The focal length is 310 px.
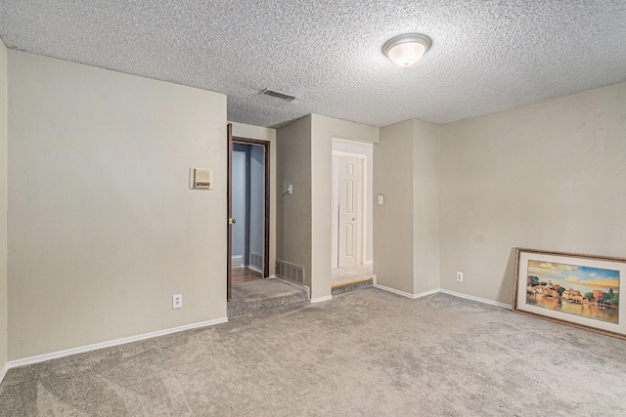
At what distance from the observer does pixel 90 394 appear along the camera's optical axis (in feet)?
6.69

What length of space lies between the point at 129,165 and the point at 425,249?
3751 mm

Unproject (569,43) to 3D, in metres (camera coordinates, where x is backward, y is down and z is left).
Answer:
(-2.23, -1.19, -1.85)

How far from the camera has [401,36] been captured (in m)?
2.14

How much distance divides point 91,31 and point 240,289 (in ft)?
9.90

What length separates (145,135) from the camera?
9.41 feet

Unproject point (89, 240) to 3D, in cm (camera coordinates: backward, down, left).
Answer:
(-263, 27, 190)

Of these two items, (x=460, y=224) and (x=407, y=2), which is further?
(x=460, y=224)

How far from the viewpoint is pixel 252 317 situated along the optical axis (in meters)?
3.44

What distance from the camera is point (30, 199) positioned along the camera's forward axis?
7.92 ft

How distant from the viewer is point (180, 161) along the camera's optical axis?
305 cm

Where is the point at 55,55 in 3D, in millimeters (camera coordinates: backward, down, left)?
(-2459, -1220, 2048)

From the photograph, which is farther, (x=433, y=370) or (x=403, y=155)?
(x=403, y=155)

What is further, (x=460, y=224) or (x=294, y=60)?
(x=460, y=224)

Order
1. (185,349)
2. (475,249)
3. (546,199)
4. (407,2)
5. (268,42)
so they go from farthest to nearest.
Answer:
(475,249), (546,199), (185,349), (268,42), (407,2)

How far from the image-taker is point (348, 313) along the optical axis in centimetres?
358

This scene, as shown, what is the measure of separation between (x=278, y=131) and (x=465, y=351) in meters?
3.72

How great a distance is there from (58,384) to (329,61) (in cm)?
311

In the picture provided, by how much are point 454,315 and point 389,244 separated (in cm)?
134

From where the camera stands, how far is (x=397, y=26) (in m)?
2.04

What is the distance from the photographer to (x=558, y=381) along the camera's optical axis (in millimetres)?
2205

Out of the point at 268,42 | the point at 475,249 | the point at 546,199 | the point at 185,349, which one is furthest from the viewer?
the point at 475,249

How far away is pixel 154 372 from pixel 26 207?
1.61m
